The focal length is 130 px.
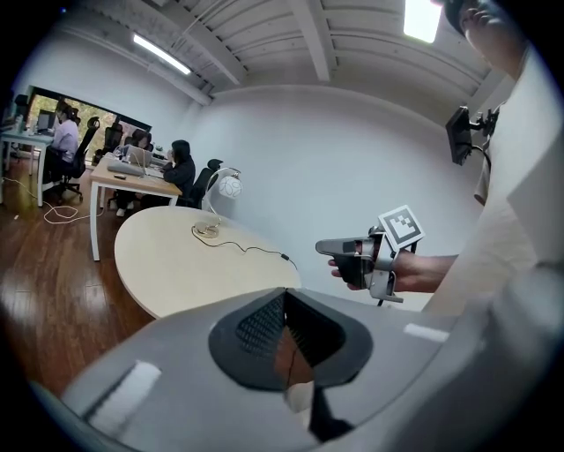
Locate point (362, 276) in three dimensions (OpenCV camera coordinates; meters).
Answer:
(0.144, 0.096, 0.213)

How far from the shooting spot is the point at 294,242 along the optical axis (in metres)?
1.329

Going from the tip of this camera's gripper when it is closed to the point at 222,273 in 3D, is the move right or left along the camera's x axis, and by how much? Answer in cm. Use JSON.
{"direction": "left", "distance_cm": 24.8}

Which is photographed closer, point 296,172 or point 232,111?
point 296,172

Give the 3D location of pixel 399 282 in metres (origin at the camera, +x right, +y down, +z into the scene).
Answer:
(0.191, 0.097, 0.168)

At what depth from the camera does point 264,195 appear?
4.882 feet

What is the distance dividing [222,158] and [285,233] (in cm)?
151.2

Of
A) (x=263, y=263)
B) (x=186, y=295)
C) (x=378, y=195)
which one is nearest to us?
(x=186, y=295)

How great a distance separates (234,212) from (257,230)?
0.427 metres

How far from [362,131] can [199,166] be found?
8.220 feet

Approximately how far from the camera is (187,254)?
0.457 meters

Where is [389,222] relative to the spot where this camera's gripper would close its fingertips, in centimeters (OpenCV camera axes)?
(15.9, -5.7, 6.9)

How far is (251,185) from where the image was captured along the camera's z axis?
61.70 inches

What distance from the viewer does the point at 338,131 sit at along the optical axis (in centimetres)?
118.3

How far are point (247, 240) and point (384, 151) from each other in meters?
1.475

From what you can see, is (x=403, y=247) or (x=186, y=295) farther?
(x=186, y=295)

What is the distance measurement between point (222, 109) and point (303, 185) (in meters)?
2.354

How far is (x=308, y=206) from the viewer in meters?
1.289

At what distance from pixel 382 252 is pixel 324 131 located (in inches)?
59.71

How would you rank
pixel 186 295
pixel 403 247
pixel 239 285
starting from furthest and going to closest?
pixel 239 285, pixel 186 295, pixel 403 247

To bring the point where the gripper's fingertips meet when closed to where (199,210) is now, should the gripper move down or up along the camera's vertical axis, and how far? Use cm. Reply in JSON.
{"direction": "up", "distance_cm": 15.7}

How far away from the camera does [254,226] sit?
152.7 cm

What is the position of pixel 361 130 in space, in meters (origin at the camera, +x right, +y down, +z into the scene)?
(0.805, -0.968, 1.091)

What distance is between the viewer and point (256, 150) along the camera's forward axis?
5.131 feet

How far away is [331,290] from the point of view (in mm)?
1161

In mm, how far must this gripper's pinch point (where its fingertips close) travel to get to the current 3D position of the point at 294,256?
1247

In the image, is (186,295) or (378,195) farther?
(378,195)
